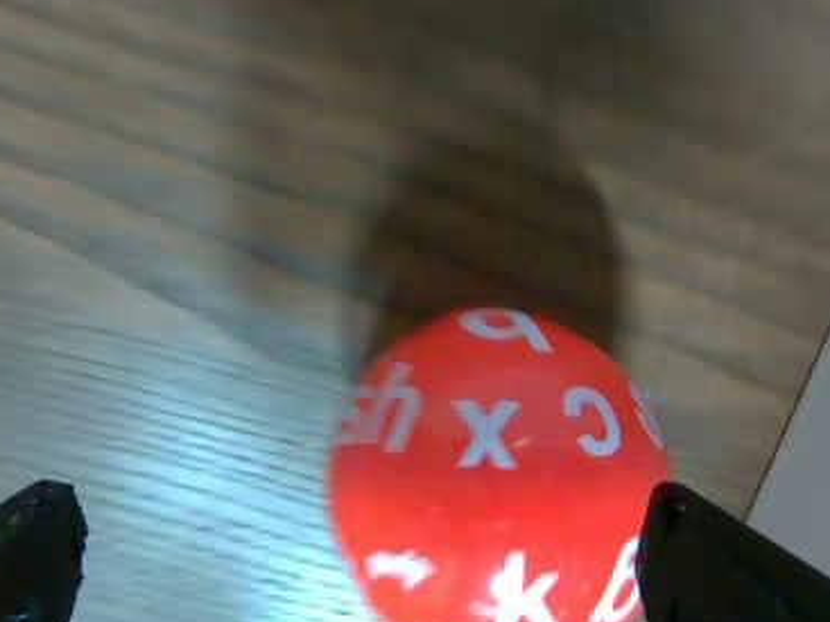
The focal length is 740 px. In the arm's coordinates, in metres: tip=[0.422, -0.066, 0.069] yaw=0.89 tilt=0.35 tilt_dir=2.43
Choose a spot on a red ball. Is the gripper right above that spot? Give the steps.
Red ball: at (500, 462)
Where the gripper would land: (340, 440)
Error right in the image ~ 0.025 m
Error up in the image ~ 0.002 m
Image right, in the arm's axes = (cos(yaw), sin(yaw)) = (cos(0.89), sin(0.89)) = (0.629, 0.777)
Image up, in the arm's axes = (-sin(yaw), cos(yaw)) = (-0.777, 0.629)
Move = error right * image right + error up * image up = 0.025 * (0.629, 0.777) + 0.002 * (-0.777, 0.629) = (0.014, 0.021) m
Goal = tip + move = (0.422, -0.066) + (0.014, 0.021) = (0.436, -0.045) m
Distance to move = sqrt(0.014**2 + 0.021**2) = 0.025 m
Lined up (within 0.02 m)? 0.025 >= 0.02, so no
